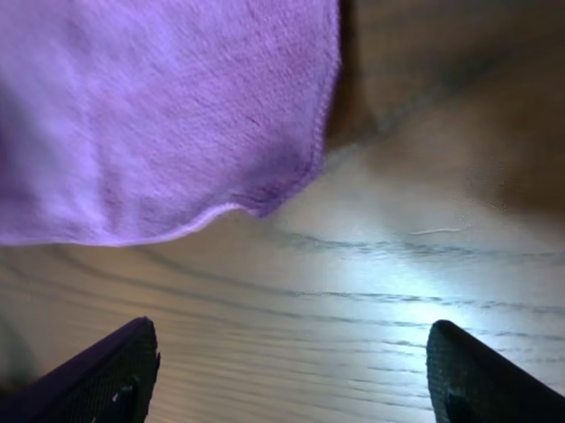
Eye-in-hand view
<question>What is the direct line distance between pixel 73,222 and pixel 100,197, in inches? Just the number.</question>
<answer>1.5</answer>
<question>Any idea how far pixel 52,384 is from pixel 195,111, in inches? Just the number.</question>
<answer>5.1</answer>
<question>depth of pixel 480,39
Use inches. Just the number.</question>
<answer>4.4</answer>
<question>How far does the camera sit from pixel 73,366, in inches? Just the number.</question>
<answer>2.6</answer>
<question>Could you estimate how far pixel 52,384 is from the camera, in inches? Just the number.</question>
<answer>2.4</answer>
